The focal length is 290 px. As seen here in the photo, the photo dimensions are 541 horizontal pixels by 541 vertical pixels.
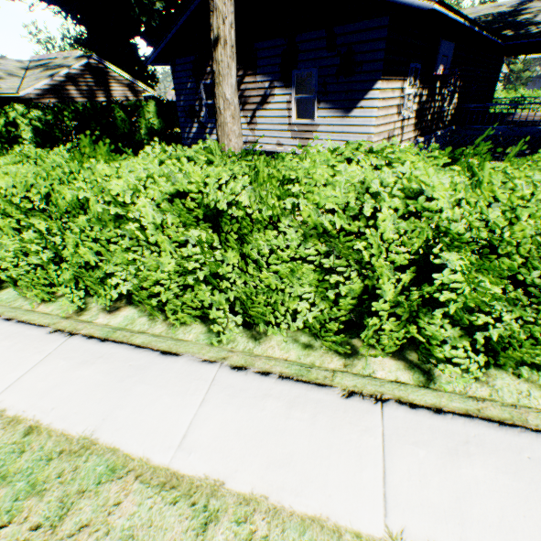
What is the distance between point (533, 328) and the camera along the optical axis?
2.52m

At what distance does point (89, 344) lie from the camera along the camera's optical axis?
3808 mm

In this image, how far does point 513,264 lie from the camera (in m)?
2.26

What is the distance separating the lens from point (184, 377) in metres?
3.31

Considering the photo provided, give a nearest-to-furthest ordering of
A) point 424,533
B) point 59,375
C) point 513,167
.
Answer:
1. point 424,533
2. point 513,167
3. point 59,375

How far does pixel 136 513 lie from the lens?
221 cm

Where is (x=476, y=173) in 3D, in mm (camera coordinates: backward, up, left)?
(-2348, 766, -1620)

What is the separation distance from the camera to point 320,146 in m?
3.54

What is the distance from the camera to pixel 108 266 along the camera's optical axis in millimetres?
3825

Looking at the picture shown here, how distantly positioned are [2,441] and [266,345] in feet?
9.19

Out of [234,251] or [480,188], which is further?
[234,251]

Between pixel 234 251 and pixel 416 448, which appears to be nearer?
pixel 416 448

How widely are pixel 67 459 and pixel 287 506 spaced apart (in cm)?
197

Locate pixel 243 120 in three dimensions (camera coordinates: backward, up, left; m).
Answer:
(-12.05, 6.19, 1.11)

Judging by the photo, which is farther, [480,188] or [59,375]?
[59,375]

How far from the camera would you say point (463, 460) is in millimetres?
2493

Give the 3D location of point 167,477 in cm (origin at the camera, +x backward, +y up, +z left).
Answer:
(-242, -172, 87)

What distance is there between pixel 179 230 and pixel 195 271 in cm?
56

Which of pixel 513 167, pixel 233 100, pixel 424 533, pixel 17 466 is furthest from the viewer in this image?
pixel 233 100

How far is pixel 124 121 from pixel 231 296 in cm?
1751

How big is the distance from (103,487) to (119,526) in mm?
354

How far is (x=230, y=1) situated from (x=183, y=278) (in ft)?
23.6

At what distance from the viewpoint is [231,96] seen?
25.4ft
